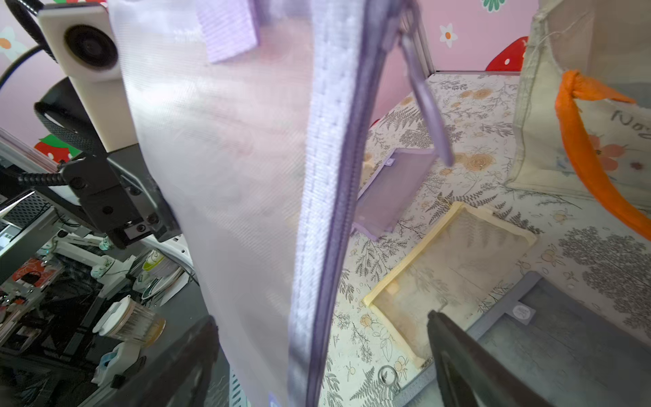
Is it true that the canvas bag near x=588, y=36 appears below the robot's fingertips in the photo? no
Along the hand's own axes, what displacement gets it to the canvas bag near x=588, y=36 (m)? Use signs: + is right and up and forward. (0.27, 0.12, 0.21)
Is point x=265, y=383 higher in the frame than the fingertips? no
